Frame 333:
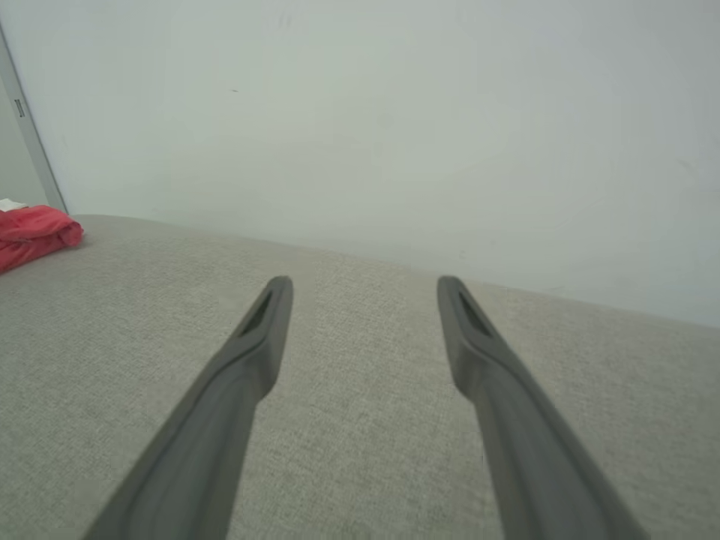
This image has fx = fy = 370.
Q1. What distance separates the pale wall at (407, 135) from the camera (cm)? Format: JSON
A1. {"estimate_cm": 49.8}

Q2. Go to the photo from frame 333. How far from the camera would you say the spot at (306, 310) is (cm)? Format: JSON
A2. {"estimate_cm": 28.9}

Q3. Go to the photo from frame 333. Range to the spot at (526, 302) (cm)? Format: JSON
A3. {"estimate_cm": 31.1}

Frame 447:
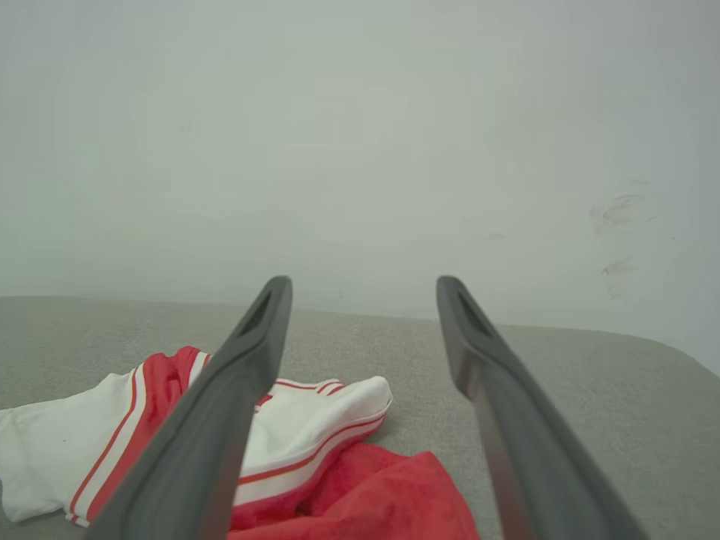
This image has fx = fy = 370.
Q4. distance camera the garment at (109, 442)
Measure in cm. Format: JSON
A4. {"estimate_cm": 27.0}

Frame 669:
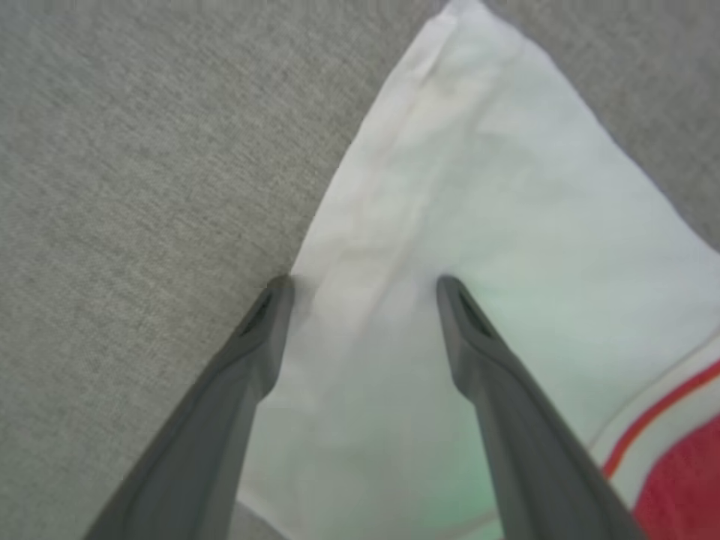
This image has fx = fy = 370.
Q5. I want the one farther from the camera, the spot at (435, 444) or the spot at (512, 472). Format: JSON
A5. {"estimate": "spot at (435, 444)"}

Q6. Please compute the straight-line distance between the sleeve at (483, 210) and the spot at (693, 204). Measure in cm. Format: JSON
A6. {"estimate_cm": 6.2}

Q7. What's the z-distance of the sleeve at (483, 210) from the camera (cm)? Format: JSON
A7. {"estimate_cm": 9.5}

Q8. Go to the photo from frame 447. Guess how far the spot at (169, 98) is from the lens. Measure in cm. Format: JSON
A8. {"estimate_cm": 62.7}

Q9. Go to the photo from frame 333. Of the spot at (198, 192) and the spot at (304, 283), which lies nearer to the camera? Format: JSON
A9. {"estimate": "spot at (304, 283)"}

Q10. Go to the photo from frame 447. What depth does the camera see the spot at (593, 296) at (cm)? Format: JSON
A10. {"estimate_cm": 64.5}

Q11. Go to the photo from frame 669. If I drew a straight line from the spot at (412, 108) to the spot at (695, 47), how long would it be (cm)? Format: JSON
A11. {"estimate_cm": 7.8}

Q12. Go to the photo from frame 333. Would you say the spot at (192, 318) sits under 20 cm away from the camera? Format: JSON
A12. {"estimate": false}

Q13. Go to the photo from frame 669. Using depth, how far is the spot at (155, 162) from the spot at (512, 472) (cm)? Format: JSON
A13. {"estimate_cm": 10.0}

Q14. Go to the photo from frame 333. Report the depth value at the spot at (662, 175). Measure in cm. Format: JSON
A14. {"estimate_cm": 40.4}

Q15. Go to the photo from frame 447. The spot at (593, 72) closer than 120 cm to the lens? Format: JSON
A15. {"estimate": true}

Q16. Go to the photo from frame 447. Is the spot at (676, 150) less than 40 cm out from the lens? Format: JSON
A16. {"estimate": false}

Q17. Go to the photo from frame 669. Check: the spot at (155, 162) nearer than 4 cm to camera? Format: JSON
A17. {"estimate": false}

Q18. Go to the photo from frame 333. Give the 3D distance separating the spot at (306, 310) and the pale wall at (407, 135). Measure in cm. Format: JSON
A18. {"estimate_cm": 32.0}

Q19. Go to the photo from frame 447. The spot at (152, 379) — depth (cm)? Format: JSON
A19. {"estimate_cm": 33.7}

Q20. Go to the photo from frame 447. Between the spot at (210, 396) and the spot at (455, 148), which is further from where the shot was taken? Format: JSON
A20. {"estimate": "spot at (455, 148)"}

